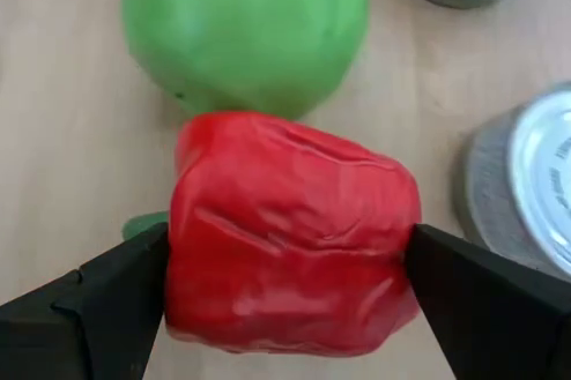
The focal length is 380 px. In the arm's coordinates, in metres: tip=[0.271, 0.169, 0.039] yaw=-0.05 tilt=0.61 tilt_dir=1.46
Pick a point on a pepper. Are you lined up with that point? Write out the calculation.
Pepper: at (291, 237)
Spot straight below the gripper: (287, 239)
Offset right in the picture ≈ -0.002 m
Offset up in the picture ≈ -0.002 m
Picture right, in the arm's axes = (cos(yaw), sin(yaw)) = (cos(-0.05), sin(-0.05)) = (0.999, -0.050)
Picture up, in the arm's axes = (-sin(yaw), cos(yaw)) = (0.050, 0.999)
Move = offset right * picture right + offset up * picture up = -0.002 * (0.999, -0.050) + (-0.002) * (0.050, 0.999) = (-0.002, -0.002) m
Target = tip + move = (0.271, 0.169) + (-0.002, -0.002) = (0.269, 0.167) m
Distance to move = sqrt((-0.002)^2 + (-0.002)^2) = 0.003 m
Lined up (within 0.02 m)? 0.003 < 0.02, so yes
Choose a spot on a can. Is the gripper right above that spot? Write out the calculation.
Can: at (556, 190)
Spot straight below the gripper: (287, 239)
Offset right in the picture ≈ 0.100 m
Offset up in the picture ≈ 0.019 m
Picture right, in the arm's axes = (cos(yaw), sin(yaw)) = (cos(-0.05), sin(-0.05)) = (0.999, -0.050)
Picture up, in the arm's axes = (-sin(yaw), cos(yaw)) = (0.050, 0.999)
Move = offset right * picture right + offset up * picture up = 0.100 * (0.999, -0.050) + 0.019 * (0.050, 0.999) = (0.101, 0.014) m
Target = tip + move = (0.271, 0.169) + (0.101, 0.014) = (0.372, 0.183) m
Distance to move = sqrt(0.101^2 + 0.014^2) = 0.102 m
Lined up (within 0.02 m)? 0.102 >= 0.02, so no
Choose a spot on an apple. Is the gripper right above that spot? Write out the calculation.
Apple: at (244, 34)
Spot straight below the gripper: (287, 239)
Offset right in the picture ≈ -0.014 m
Offset up in the picture ≈ 0.056 m
Picture right, in the arm's axes = (cos(yaw), sin(yaw)) = (cos(-0.05), sin(-0.05)) = (0.999, -0.050)
Picture up, in the arm's axes = (-sin(yaw), cos(yaw)) = (0.050, 0.999)
Move = offset right * picture right + offset up * picture up = -0.014 * (0.999, -0.050) + 0.056 * (0.050, 0.999) = (-0.011, 0.057) m
Target = tip + move = (0.271, 0.169) + (-0.011, 0.057) = (0.260, 0.226) m
Distance to move = sqrt((-0.011)^2 + 0.057^2) = 0.058 m
Lined up (within 0.02 m)? 0.058 >= 0.02, so no
